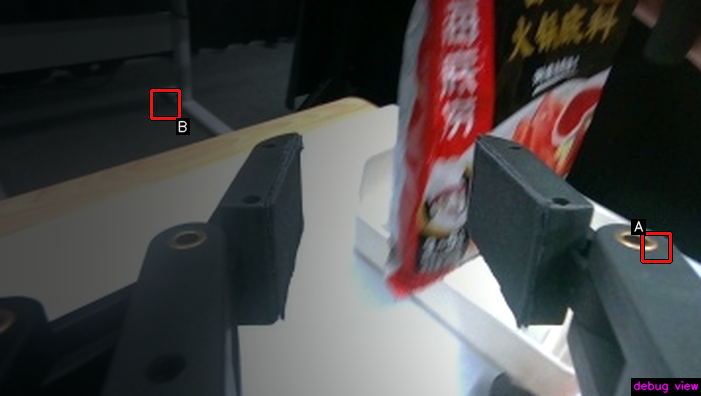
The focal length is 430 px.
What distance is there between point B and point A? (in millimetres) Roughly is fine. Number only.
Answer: 2022
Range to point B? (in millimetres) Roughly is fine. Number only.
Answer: 1857
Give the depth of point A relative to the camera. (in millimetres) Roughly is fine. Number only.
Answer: 69
